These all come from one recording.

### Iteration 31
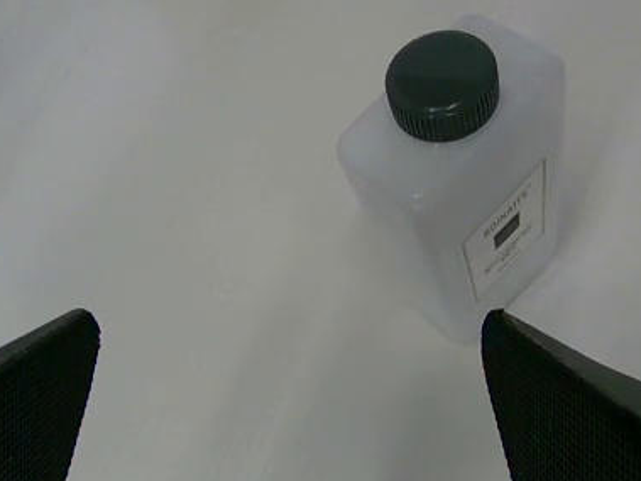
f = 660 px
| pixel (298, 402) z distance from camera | 36 cm |

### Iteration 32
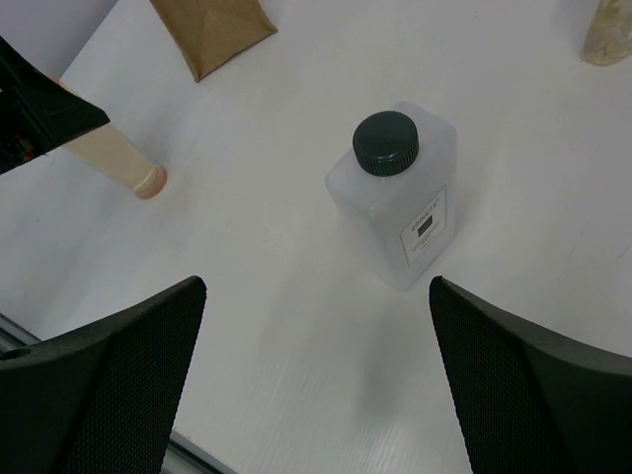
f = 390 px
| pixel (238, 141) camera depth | 48 cm |

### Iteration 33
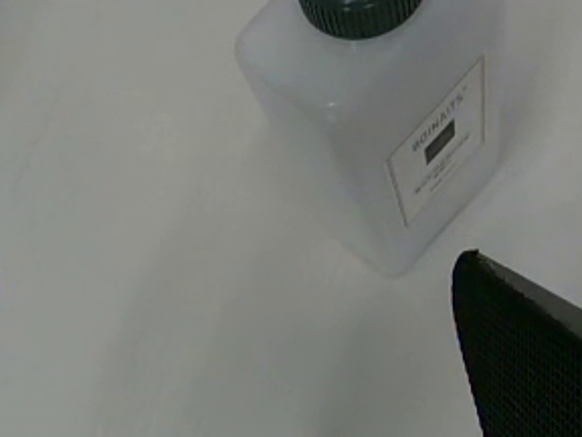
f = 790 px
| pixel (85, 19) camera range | 44 cm |
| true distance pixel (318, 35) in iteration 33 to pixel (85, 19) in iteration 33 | 27 cm |

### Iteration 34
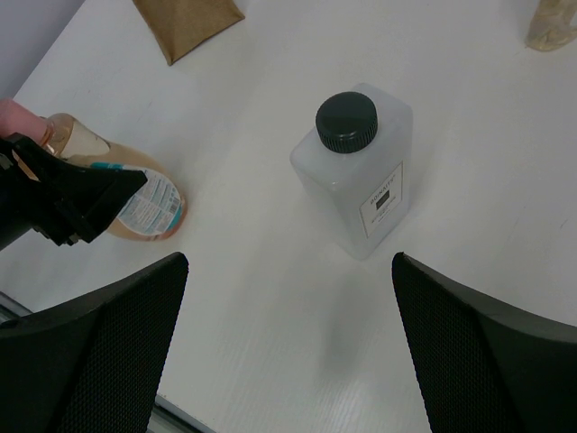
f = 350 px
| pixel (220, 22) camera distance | 51 cm |
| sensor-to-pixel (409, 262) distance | 13 cm |
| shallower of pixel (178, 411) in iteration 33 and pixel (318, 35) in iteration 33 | pixel (318, 35) in iteration 33 |

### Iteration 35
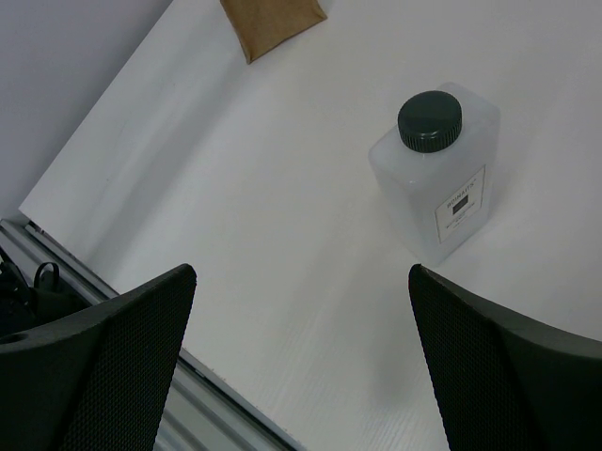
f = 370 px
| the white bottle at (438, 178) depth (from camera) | 22 cm |
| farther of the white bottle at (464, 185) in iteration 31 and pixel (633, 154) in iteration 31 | pixel (633, 154) in iteration 31 |
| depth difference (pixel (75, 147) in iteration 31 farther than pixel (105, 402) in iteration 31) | 10 cm |
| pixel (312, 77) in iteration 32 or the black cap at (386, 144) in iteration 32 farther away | pixel (312, 77) in iteration 32 |
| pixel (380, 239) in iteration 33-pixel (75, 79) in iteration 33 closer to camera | pixel (380, 239) in iteration 33 |
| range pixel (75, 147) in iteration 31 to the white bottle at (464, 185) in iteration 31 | 36 cm |
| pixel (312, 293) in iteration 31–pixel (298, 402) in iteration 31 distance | 6 cm |
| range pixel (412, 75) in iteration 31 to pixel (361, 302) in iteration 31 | 18 cm |
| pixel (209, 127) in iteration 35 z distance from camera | 55 cm |
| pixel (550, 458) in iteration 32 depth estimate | 7 cm |
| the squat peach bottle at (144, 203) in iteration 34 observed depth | 36 cm |
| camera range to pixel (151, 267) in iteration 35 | 48 cm |
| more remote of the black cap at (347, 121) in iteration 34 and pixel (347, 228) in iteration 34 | pixel (347, 228) in iteration 34 |
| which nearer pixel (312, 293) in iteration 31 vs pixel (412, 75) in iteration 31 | pixel (412, 75) in iteration 31 |
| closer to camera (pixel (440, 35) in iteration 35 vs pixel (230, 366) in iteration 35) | pixel (230, 366) in iteration 35 |
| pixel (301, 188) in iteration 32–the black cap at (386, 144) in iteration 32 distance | 23 cm |
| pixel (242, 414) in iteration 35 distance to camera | 36 cm |
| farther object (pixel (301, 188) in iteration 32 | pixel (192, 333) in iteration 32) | pixel (301, 188) in iteration 32 |
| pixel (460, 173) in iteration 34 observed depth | 35 cm |
